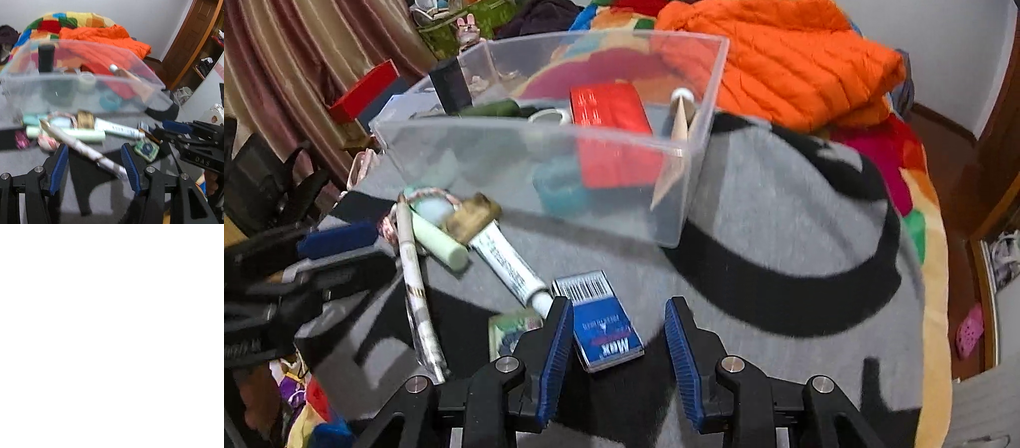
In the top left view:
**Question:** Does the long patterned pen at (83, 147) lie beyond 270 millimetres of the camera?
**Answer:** nope

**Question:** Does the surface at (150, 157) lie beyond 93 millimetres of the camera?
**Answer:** yep

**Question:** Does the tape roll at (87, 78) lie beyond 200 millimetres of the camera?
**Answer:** nope

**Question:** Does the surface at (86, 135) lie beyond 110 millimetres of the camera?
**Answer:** yep

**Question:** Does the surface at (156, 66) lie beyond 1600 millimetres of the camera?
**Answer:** yep

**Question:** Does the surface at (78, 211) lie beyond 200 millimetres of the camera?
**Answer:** nope

